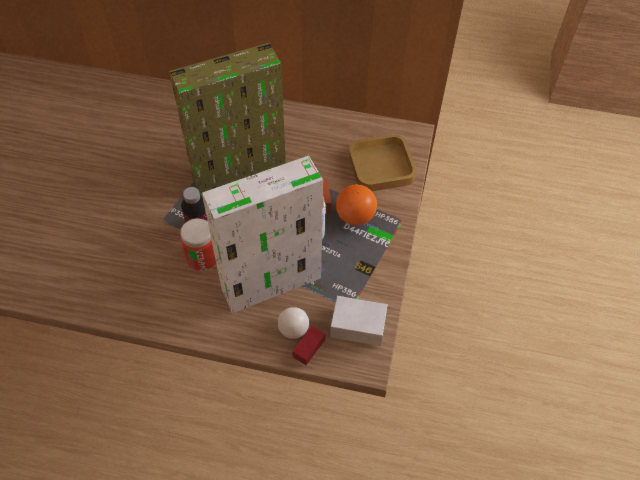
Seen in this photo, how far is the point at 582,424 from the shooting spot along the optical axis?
2080 mm

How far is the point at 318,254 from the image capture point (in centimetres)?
130.3

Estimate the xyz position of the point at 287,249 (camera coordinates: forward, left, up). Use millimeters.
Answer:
(1243, 57, -17)

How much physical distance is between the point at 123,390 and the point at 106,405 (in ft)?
0.207

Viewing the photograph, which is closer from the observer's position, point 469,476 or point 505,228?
point 469,476

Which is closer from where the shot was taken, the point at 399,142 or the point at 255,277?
the point at 255,277

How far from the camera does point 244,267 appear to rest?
1.227m

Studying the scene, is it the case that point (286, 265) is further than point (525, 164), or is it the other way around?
point (525, 164)

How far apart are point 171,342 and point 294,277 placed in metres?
0.253

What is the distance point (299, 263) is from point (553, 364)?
1210 mm

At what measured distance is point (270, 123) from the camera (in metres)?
1.403

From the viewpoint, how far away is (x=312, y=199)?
1157mm

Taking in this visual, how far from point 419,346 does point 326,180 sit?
0.920 m

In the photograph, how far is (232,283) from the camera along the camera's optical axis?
1.251m

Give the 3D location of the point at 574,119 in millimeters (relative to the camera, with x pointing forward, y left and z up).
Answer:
(2756, -982, 465)

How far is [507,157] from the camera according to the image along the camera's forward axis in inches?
104.17

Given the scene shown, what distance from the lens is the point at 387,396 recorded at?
6.962ft
